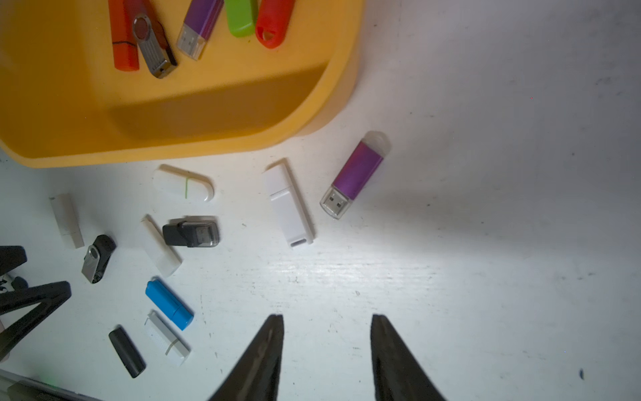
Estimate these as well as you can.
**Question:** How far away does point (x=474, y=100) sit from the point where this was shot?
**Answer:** 11.9 cm

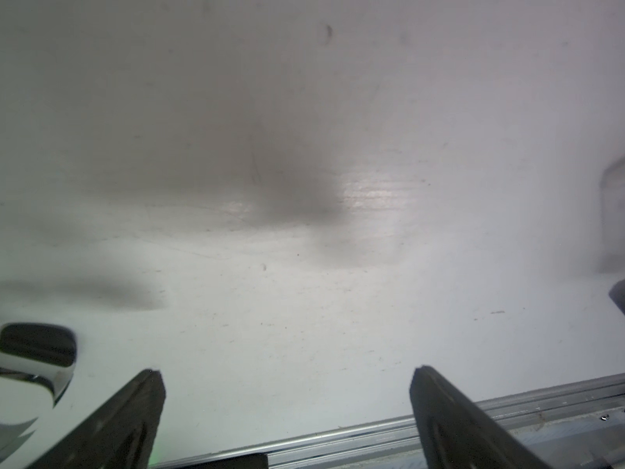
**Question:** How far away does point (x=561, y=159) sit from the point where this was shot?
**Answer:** 11.2 cm

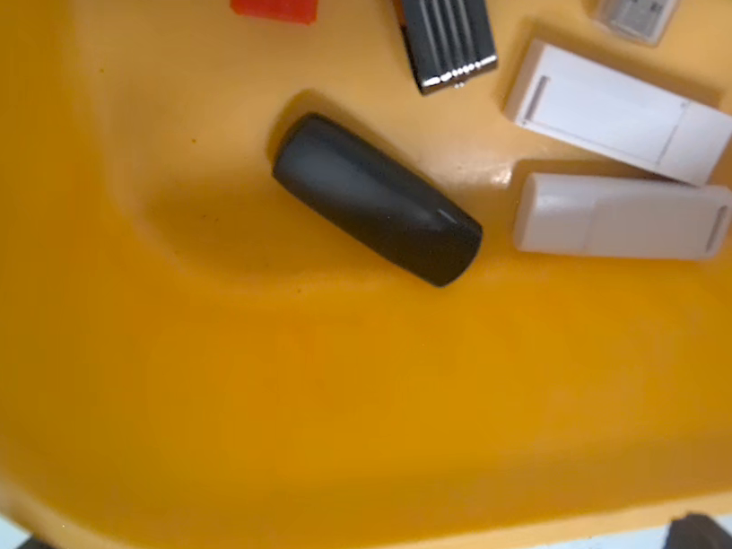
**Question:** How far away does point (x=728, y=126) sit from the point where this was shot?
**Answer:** 13.9 cm

